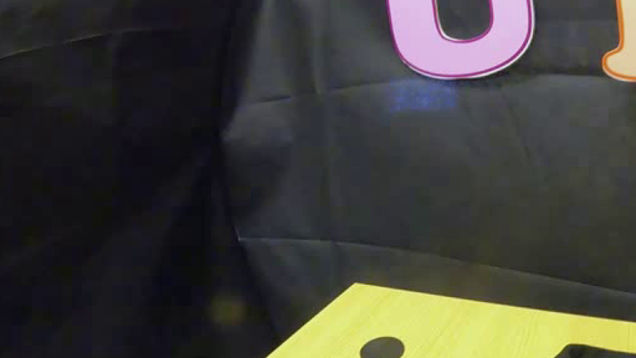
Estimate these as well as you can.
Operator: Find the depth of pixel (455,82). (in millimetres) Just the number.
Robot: 633
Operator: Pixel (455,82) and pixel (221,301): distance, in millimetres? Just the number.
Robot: 747
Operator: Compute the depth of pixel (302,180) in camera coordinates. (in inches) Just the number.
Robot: 36.2
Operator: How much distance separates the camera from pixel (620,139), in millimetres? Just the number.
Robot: 465
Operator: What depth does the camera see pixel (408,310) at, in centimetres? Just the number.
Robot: 51.7
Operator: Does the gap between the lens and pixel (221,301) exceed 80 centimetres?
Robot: yes
